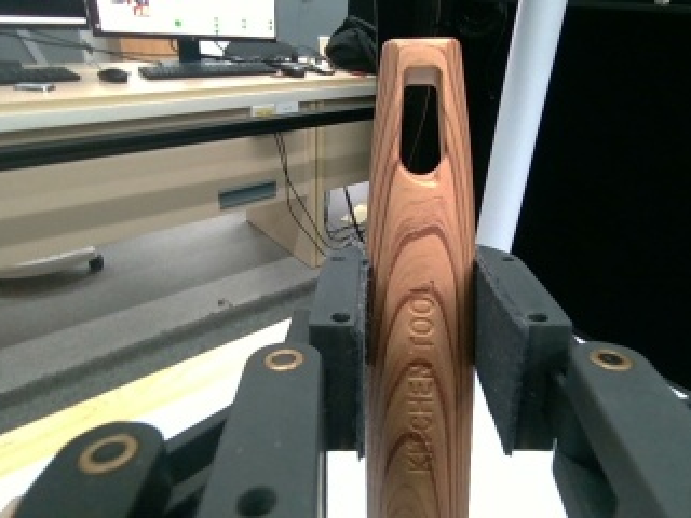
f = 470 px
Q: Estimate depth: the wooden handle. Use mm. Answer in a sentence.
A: It's about 93 millimetres away.
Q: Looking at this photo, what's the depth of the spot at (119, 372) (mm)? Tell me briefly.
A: Estimated at 1330 millimetres.
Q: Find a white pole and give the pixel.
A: (515, 119)
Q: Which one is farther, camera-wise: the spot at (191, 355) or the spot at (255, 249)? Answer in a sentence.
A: It would be the spot at (255, 249).
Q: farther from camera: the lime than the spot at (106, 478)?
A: No lime in view, so I can't say.
